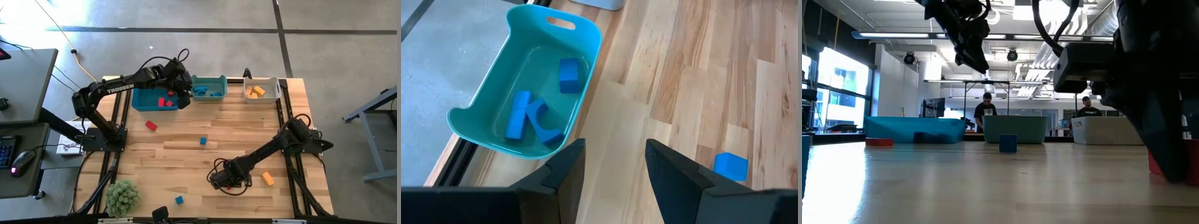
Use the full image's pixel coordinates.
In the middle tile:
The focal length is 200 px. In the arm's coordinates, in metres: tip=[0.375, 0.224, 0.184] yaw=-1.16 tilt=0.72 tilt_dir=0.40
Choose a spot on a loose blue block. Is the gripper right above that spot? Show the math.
Loose blue block: at (729, 166)
Where the gripper would land: (606, 175)
Offset right in the picture ≈ 0.168 m
Offset up in the picture ≈ 0.011 m
Picture right, in the arm's axes = (cos(yaw), sin(yaw)) = (cos(-1.16), sin(-1.16)) = (0.399, -0.917)
Picture up, in the arm's axes = (-sin(yaw), cos(yaw)) = (0.917, 0.399)
Move = offset right × picture right + offset up × picture up = 0.168 × (0.399, -0.917) + 0.011 × (0.917, 0.399) = (0.077, -0.150) m
New position = tip + move = (0.375, 0.224) + (0.077, -0.150) = (0.452, 0.074) m
Distance to move = √(0.077² + (-0.150)²) = 0.169 m
Lined up (within 0.02 m)? 0.169 ≥ 0.02, so no
